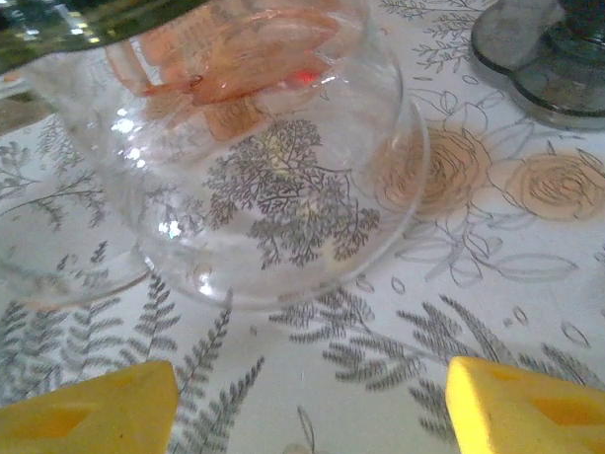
> the camera and pixel 566,86 more than 4 inches apart? (yes/no)
Yes
> Figure out the depth difference between pixel 195,336 and the closer pixel 317,400
In inches, please.
0.9
> In this image, which is closer: pixel 25,321 or pixel 372,446?
pixel 372,446
> Depth reading at pixel 519,417? In inches, please.
2.5
> Is pixel 540,299 less than 10 inches away from where the picture was taken? (yes/no)
Yes
